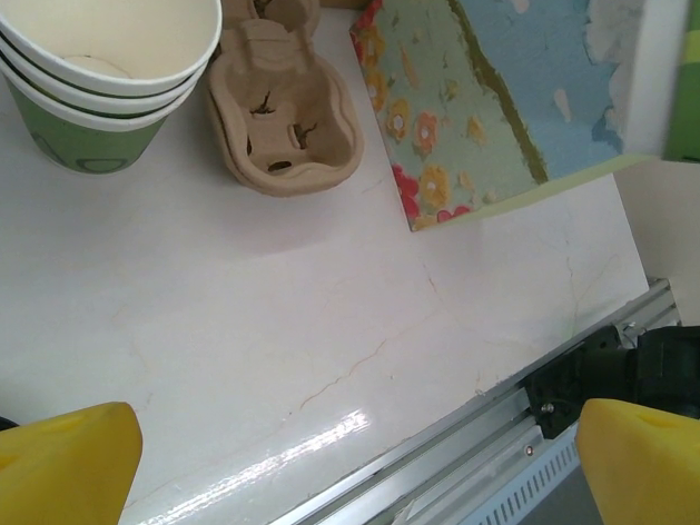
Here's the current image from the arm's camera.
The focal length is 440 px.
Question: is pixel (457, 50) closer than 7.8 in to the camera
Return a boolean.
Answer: False

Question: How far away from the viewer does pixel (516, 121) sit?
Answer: About 11.8 in from the camera.

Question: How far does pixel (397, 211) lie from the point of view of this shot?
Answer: Estimated at 16.2 in.

